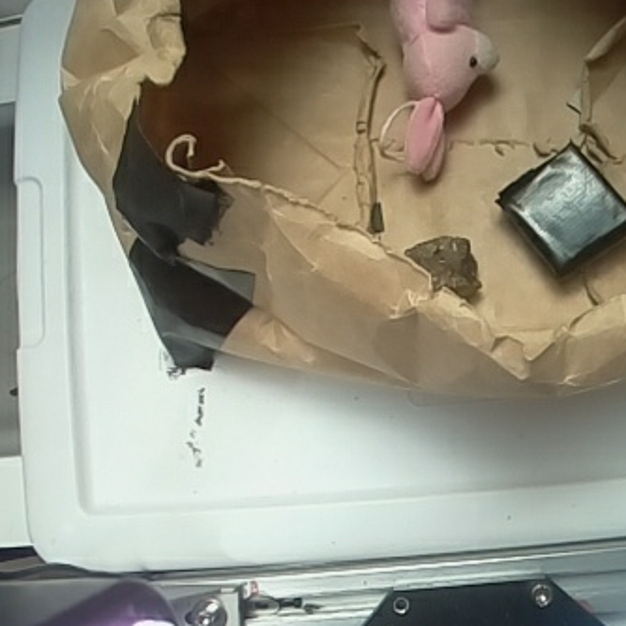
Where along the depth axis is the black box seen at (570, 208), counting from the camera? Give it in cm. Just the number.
26.4
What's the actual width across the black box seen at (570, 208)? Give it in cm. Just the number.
4.2
